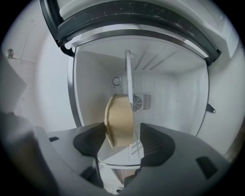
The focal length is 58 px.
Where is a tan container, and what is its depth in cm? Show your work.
Location: (119, 120)
Edge pixels: (104, 120), (133, 120)
Apparent size = 133 − 104 = 29 px
Real size ≈ 4.8 cm
Depth = focal length × real size / apparent size = 58 × 4.8 / 29 = 9.6 cm
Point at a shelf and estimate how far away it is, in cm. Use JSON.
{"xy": [129, 76], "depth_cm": 13.1}
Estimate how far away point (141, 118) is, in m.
0.32
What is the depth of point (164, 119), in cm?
31.1
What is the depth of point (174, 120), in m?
0.27
